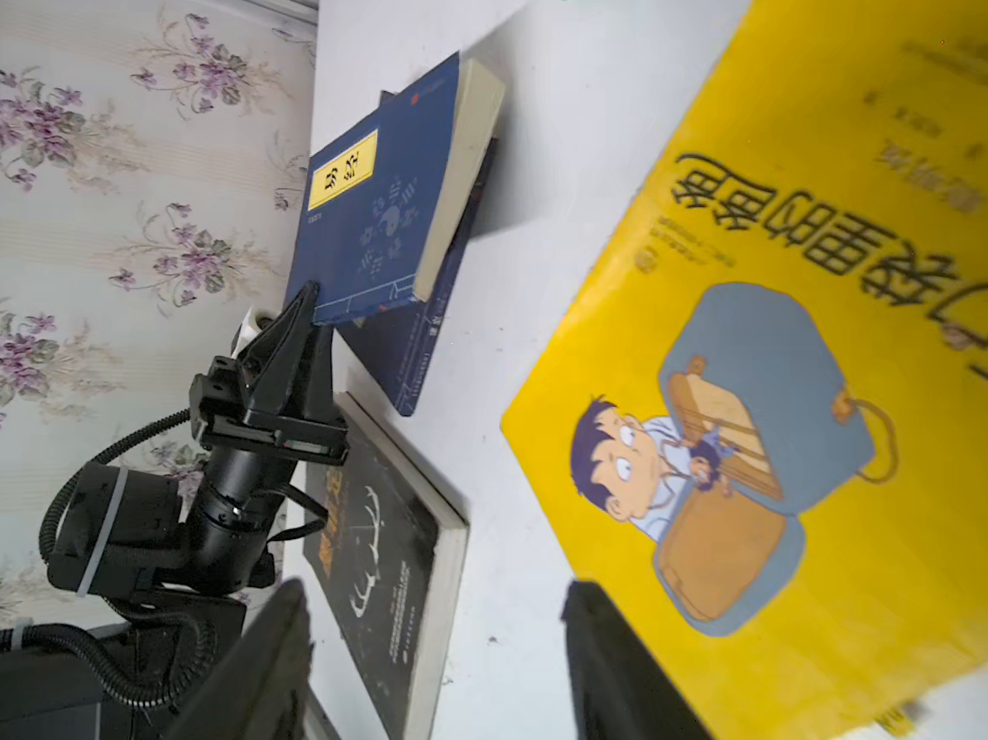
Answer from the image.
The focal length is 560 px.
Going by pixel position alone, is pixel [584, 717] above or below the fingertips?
Below.
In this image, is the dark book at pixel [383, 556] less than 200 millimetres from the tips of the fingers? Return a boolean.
False
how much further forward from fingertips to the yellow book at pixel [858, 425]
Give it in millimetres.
52 millimetres.
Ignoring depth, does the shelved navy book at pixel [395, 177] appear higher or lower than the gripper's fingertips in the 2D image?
Higher.
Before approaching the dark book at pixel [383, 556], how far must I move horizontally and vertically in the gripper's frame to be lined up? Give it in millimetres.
28 millimetres to the left, then 226 millimetres down.
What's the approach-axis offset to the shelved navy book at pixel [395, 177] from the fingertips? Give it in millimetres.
253 millimetres.
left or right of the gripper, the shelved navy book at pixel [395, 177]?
Left.
